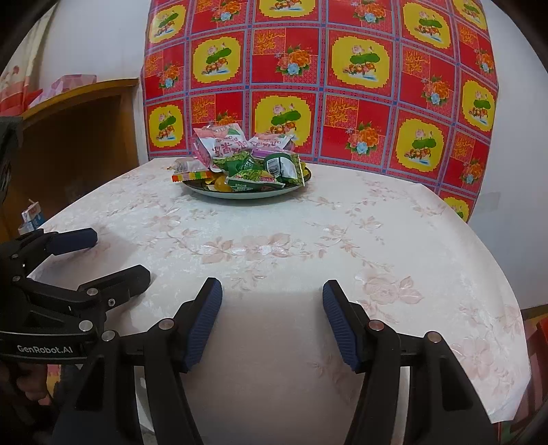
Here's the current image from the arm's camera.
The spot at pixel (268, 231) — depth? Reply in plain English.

Its depth is about 7.4 inches.

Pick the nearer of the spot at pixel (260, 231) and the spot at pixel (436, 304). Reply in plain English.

The spot at pixel (436, 304), by the look of it.

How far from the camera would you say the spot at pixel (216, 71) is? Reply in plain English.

The spot at pixel (216, 71) sits about 13.5 inches away.

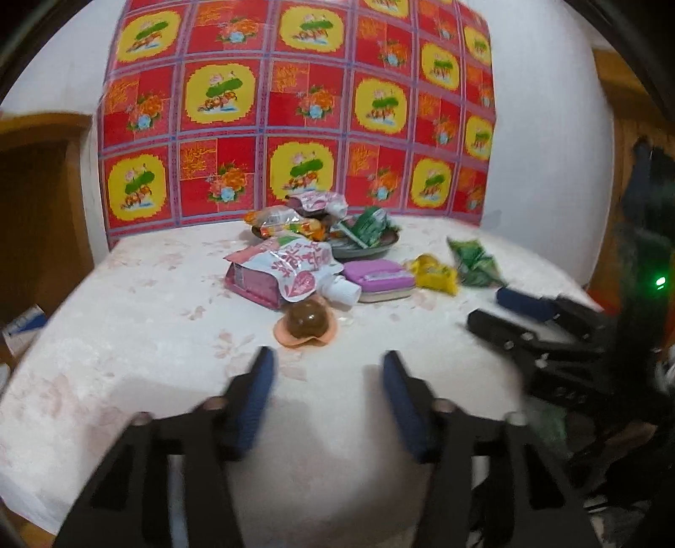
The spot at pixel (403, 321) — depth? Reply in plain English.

Its depth is about 6.8 inches.

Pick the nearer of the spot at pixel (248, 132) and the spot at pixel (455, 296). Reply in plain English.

The spot at pixel (455, 296), by the look of it.

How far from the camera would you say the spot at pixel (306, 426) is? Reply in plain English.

The spot at pixel (306, 426) sits about 3.8 inches away.

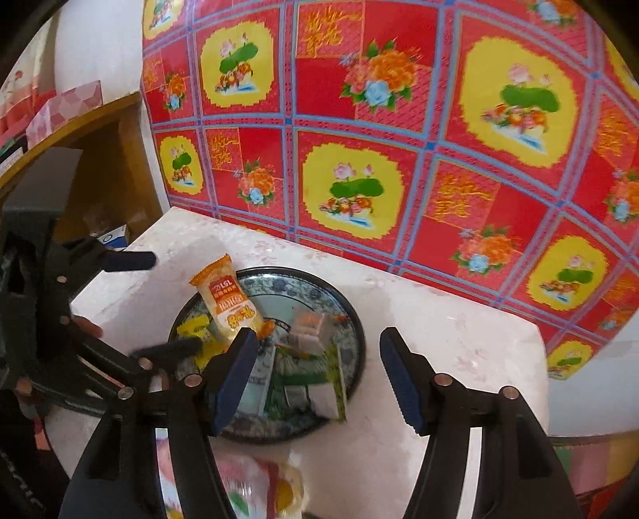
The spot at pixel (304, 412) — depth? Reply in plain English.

Its depth is about 6.2 inches.

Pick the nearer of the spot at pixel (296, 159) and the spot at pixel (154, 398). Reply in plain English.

The spot at pixel (154, 398), by the look of it.

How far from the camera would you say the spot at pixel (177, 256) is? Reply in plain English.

The spot at pixel (177, 256) sits about 11.6 inches away.

